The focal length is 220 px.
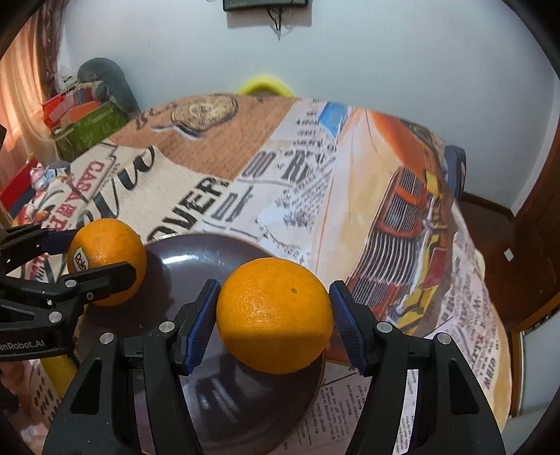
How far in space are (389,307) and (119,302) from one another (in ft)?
0.690

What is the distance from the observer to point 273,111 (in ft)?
1.189

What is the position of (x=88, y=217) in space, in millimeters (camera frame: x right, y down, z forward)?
(-241, -19, 203)

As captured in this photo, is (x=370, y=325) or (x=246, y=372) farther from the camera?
(x=246, y=372)

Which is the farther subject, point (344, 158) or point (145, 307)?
point (344, 158)

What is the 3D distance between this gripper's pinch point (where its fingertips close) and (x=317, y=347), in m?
0.047

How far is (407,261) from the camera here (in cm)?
18.1

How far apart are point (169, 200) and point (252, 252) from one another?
5.50 inches

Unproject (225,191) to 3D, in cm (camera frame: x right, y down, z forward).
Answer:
(-5.8, -4.9, 25.7)

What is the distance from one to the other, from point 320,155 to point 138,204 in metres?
0.249

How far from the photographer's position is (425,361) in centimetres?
5.6

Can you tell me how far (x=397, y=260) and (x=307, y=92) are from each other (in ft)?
3.459

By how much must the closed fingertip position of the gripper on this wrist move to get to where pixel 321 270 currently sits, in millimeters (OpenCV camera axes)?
(40, -3, 52)

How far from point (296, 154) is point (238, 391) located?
0.896 ft

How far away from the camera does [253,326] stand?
0.295ft

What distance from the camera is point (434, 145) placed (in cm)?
32.5

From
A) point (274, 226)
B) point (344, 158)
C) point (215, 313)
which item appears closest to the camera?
point (215, 313)

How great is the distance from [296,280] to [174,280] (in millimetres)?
118

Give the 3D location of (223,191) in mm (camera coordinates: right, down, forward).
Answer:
(-62, -50, 258)

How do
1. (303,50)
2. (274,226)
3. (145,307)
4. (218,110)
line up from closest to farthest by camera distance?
(145,307)
(274,226)
(218,110)
(303,50)

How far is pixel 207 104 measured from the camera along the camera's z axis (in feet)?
1.209

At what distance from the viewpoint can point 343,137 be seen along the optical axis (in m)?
0.287

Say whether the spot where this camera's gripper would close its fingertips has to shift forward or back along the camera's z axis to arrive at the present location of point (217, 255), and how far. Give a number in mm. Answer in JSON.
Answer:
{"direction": "forward", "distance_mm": 56}

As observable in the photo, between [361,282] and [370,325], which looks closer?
[370,325]

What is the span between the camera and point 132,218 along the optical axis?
227 mm

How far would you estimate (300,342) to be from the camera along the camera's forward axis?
87 mm

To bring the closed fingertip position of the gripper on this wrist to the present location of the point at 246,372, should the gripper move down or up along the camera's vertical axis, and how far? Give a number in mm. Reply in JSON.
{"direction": "down", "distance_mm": 61}
